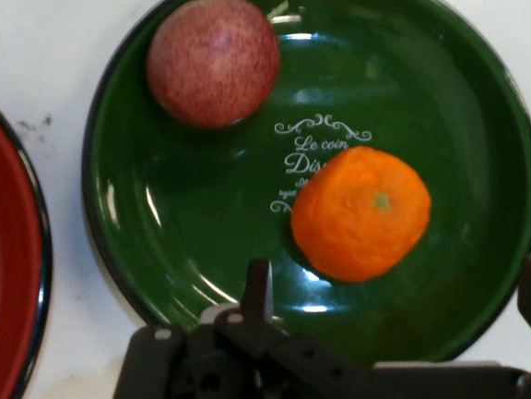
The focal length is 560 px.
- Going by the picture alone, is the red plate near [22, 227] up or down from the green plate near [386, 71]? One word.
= down
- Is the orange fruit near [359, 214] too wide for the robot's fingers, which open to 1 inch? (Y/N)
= Y
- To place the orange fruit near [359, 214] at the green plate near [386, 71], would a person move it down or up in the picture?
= up
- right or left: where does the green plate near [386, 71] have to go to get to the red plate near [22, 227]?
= left
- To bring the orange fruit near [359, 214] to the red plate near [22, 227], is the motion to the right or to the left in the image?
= left
